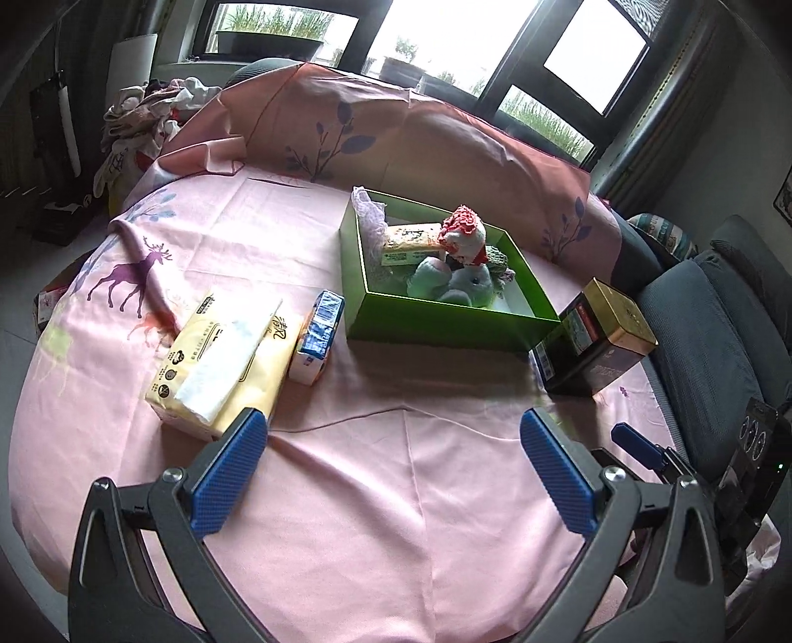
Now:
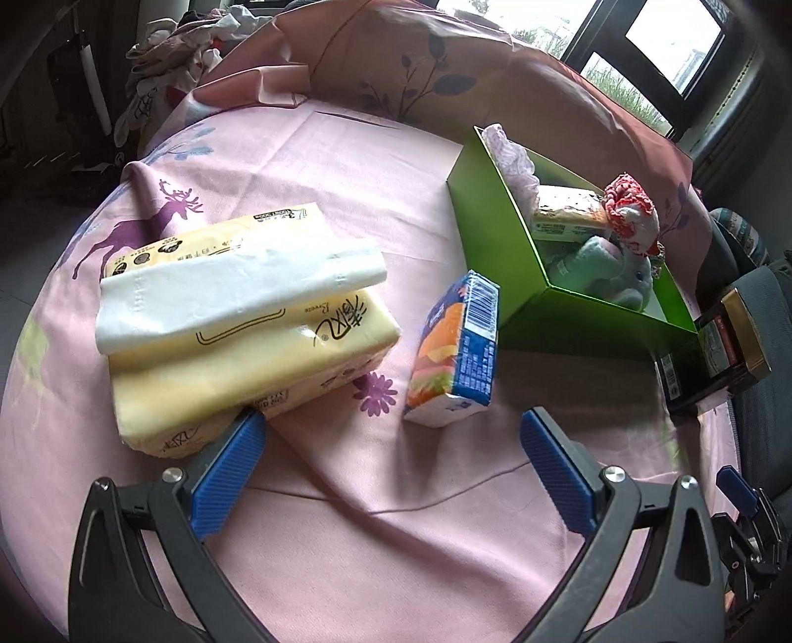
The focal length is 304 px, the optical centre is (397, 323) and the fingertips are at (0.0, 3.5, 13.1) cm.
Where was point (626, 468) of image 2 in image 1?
[484, 430]
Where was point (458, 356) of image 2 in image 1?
[306, 334]
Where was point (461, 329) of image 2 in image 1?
[311, 321]
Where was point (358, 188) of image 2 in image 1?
[272, 242]
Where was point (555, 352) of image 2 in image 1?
[408, 343]
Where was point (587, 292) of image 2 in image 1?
[424, 296]
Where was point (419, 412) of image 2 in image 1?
[293, 371]
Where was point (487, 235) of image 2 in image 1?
[350, 267]
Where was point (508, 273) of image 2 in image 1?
[355, 290]
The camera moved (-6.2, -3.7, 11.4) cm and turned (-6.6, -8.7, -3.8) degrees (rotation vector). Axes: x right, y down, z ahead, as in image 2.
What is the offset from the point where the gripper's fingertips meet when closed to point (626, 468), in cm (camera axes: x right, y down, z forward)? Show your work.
Same point in image 1: (484, 430)
Lens distortion: too large to triangulate
Depth ≈ 17.9 cm
Right of the camera ≈ 19.3 cm
Down from the camera ≈ 12.2 cm
From the fingertips = (right, down, depth) − fingertips = (19.3, 12.2, 17.9) − (0.0, 3.5, 13.1) = (19.3, 8.7, 4.8) cm
Would closing now pinch that exact spot? no
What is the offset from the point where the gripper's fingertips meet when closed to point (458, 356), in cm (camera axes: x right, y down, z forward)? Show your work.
Same point in image 1: (306, 334)
Lens distortion: small
Without the rotation = (306, 334) rotated by (6.6, 8.7, 3.8) degrees = (355, 295)
Disparity in x = 355 − 458 = -103 px
Pixels from centre = 355 − 397 = -42 px
Depth = (focal length × move right − pixels from centre × move ahead) / disparity = (304 × (-6.2) − (-42) × 11.4) / (-103) = (-1884.8 − (-478.8)) / (-103) = -1406 / (-103) = 13.7 cm
Right of the camera = (x − centre x) × depth / focal length = (458 − 397) × 13.7 / 304 = 2.7 cm
Down from the camera = (y − centre y) × depth / focal length = (356 − 323) × 13.7 / 304 = 1.5 cm
From the fingertips = (right, down, depth) − fingertips = (2.7, 1.5, 13.7) − (0.0, 3.5, 13.1) = (2.7, -2.0, 0.6) cm
Would closing now pinch that exact spot? maybe
